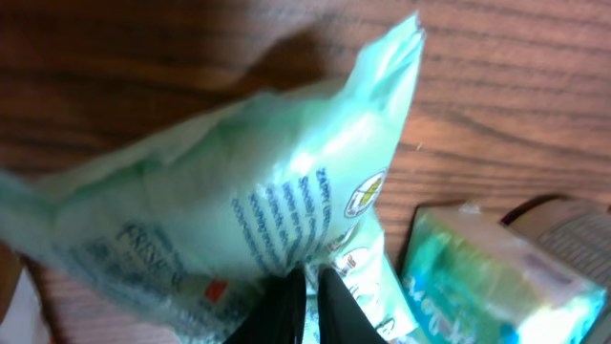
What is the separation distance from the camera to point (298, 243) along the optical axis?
0.279ft

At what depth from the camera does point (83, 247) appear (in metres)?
0.08

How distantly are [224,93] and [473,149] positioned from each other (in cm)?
8.9

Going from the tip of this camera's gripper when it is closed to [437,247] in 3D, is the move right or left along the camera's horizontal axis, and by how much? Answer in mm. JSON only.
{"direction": "right", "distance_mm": 46}

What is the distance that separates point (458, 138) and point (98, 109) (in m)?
0.11

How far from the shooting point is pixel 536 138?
0.12m

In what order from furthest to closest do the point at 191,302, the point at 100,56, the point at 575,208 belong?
the point at 575,208 → the point at 191,302 → the point at 100,56

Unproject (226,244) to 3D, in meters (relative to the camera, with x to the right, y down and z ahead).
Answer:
(-0.020, 0.018, 0.078)

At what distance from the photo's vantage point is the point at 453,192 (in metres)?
0.12

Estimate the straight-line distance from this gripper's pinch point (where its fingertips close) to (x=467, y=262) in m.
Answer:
0.05

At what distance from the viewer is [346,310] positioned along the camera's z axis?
6.6 cm

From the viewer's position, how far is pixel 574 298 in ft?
0.27

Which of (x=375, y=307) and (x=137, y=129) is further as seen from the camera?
(x=375, y=307)

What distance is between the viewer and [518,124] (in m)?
0.11

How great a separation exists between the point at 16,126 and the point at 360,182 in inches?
3.27

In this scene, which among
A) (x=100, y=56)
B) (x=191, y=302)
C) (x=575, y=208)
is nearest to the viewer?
(x=100, y=56)

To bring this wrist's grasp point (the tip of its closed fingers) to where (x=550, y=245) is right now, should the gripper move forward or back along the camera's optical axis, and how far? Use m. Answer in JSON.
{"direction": "forward", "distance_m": 0.025}

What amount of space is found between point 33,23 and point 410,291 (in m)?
0.14

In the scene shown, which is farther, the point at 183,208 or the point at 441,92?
the point at 441,92

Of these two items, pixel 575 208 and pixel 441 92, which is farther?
pixel 575 208

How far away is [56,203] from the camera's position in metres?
0.07

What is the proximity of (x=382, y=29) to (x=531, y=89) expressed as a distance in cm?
6.4

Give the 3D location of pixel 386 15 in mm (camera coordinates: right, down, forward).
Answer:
(21, -41, 81)

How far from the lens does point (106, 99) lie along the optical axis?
0.07 m

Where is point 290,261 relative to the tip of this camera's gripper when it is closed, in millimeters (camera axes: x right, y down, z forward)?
(-3, -9, -8)

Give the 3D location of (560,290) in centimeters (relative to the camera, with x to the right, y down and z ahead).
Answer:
(6.8, 3.1, 8.2)

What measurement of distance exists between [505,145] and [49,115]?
141 millimetres
